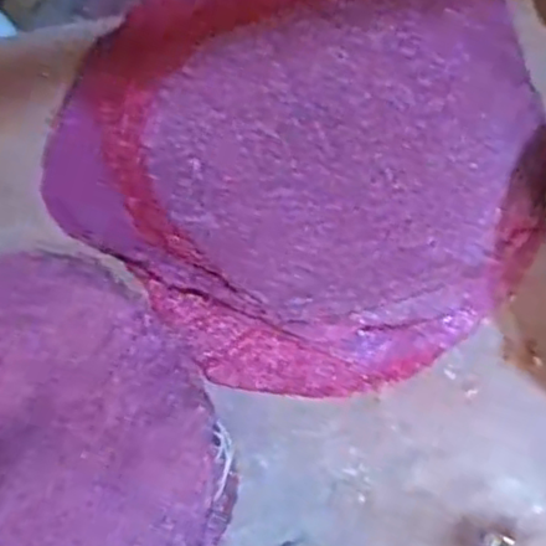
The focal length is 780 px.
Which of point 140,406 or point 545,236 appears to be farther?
point 545,236

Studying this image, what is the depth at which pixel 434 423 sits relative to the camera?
618 millimetres

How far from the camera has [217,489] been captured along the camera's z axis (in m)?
0.593

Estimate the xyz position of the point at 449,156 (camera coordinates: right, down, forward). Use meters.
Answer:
(0.159, -0.104, 0.710)

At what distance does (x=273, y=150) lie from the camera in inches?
28.37

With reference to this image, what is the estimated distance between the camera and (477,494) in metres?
0.590

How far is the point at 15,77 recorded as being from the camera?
2.534 ft

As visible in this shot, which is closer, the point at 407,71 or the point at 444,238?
the point at 444,238

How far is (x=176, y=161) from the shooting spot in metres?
0.710

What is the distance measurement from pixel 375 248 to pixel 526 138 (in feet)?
0.592

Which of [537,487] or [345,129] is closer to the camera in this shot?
[537,487]

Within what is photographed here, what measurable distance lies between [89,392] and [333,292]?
0.216 meters

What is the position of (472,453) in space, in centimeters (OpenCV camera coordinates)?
(15.5, 14.1, 60.5)

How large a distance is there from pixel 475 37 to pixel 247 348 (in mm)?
387

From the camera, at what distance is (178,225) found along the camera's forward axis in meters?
0.679

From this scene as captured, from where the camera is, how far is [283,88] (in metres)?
0.750

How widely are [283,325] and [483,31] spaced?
0.368 metres

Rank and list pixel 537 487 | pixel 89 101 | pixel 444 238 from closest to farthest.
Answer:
pixel 537 487 → pixel 444 238 → pixel 89 101

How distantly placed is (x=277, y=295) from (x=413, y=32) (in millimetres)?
313

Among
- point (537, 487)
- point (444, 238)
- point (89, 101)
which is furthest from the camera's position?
point (89, 101)

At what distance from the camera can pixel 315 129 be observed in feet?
2.392

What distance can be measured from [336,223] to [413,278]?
82 mm

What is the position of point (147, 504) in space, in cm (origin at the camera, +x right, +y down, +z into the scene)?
(-9.6, 17.6, 58.6)
